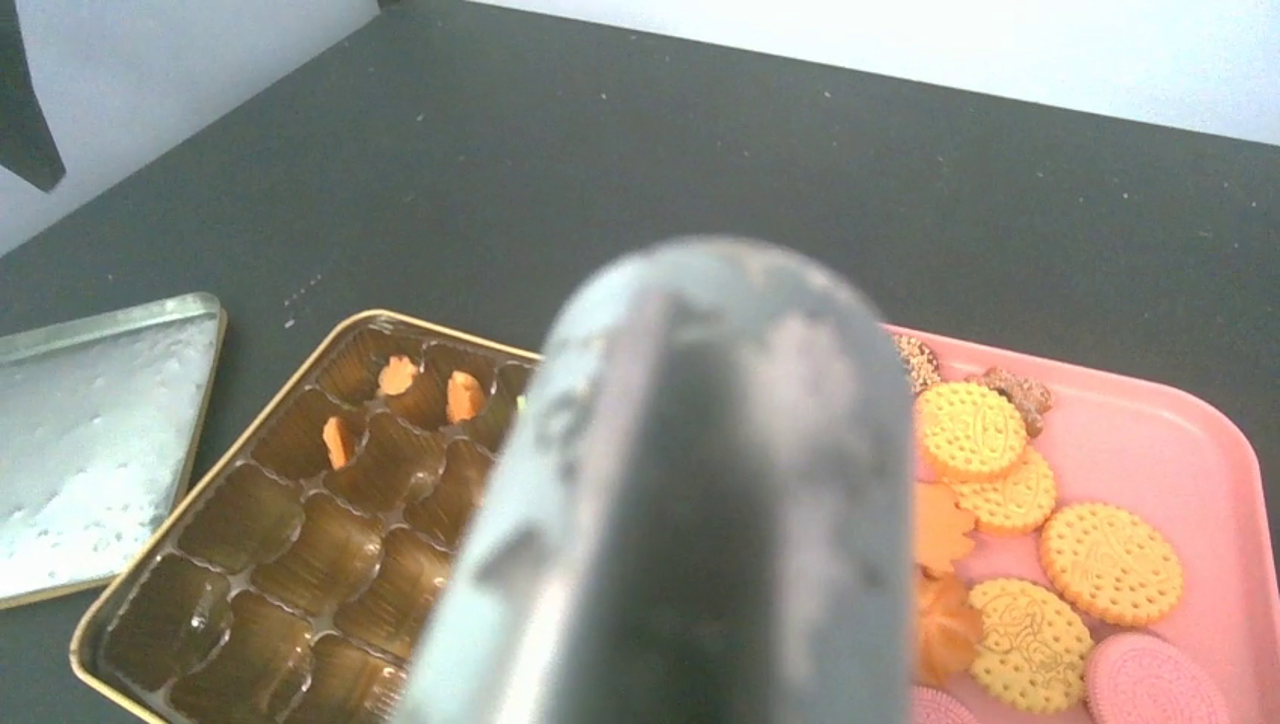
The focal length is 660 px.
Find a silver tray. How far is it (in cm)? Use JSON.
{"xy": [109, 373], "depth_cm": 38.7}
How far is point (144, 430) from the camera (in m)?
0.358
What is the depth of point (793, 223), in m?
0.408
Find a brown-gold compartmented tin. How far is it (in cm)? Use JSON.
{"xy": [255, 622], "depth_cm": 24.2}
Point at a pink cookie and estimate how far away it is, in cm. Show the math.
Position in the image: (1149, 685)
Endpoints: (1087, 678), (1209, 678)
Apparent size = 1209 − 1087 = 122 px
True size ≈ 4.1 cm
Depth = focal length × true size / apparent size = 660 × 4.1 / 122 = 22.2 cm
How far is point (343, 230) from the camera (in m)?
0.456
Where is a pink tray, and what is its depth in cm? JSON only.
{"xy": [1149, 453], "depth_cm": 28.4}
